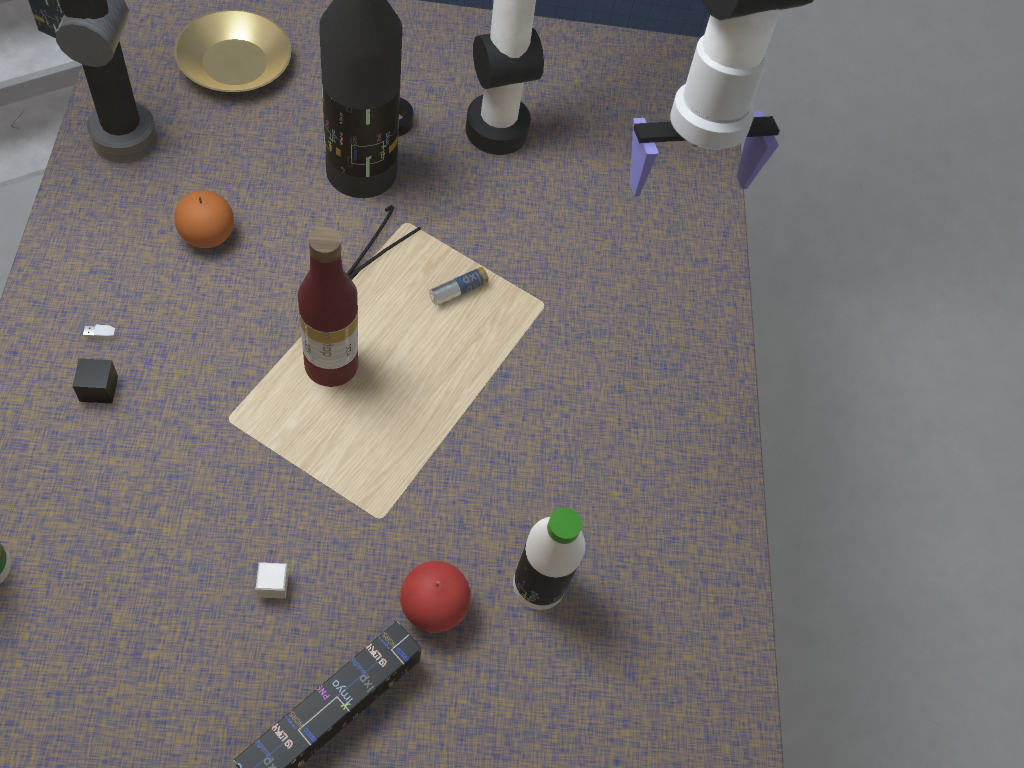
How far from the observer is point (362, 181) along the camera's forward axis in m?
1.30

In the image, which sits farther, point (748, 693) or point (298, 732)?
point (748, 693)

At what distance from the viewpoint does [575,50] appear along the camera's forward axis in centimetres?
149.9

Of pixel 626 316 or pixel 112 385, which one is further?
pixel 626 316

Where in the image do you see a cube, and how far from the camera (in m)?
[272, 580], 1.053 m

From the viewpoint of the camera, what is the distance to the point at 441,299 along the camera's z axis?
4.103 ft

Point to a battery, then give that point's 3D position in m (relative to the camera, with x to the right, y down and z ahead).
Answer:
[458,286], at (-0.062, -0.114, 1.257)

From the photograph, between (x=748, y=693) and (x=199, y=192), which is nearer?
(x=748, y=693)

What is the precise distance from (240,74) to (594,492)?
719mm

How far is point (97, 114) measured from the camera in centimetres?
127.6

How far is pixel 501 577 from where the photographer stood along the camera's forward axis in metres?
1.11

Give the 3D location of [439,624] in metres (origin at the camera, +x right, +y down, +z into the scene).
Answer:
(-0.070, 0.231, 1.034)

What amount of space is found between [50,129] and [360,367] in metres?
1.47

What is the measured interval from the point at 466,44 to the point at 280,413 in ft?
2.02

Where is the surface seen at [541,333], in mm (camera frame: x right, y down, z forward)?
(35, -59, 1264)

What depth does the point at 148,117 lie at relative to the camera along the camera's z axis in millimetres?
1307

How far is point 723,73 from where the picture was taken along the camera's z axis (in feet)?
2.66

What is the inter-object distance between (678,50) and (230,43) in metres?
0.62

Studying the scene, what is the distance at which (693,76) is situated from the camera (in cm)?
83.4
